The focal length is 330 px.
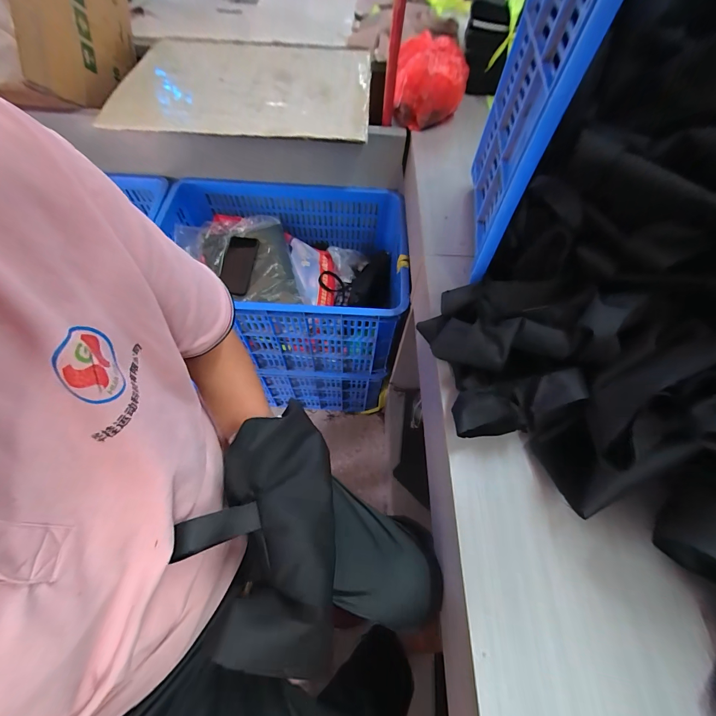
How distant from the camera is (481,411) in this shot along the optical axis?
367mm

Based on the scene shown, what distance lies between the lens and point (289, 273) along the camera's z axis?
852 millimetres

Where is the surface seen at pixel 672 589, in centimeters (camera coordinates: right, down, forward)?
(32.8, 24.2, 34.6)

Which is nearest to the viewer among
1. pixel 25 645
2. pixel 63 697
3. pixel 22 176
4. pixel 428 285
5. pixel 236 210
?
pixel 22 176

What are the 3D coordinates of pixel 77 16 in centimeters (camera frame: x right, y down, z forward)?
(-59.0, -71.8, 69.7)

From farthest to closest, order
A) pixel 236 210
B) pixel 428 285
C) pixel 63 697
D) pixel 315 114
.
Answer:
pixel 236 210
pixel 315 114
pixel 428 285
pixel 63 697

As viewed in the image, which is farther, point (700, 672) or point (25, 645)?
point (700, 672)

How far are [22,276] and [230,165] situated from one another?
2.795 ft

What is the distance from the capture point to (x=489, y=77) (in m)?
0.821

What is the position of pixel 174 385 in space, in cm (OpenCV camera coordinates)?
(-15.3, 2.3, 27.6)

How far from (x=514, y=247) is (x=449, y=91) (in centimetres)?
50.6

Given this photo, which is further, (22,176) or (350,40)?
(350,40)

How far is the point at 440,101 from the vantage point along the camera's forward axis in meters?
0.727

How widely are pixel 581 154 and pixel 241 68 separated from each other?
0.906m

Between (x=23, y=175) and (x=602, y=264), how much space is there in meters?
0.479

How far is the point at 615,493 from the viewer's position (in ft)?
1.085

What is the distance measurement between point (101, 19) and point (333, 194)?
0.667 meters

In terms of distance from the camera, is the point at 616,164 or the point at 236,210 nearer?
the point at 616,164

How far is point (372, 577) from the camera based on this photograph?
0.404 m

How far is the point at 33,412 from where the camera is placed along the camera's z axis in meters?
0.172

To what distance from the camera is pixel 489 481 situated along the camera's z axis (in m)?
0.403

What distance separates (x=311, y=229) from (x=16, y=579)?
3.062 feet

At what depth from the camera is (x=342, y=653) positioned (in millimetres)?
560
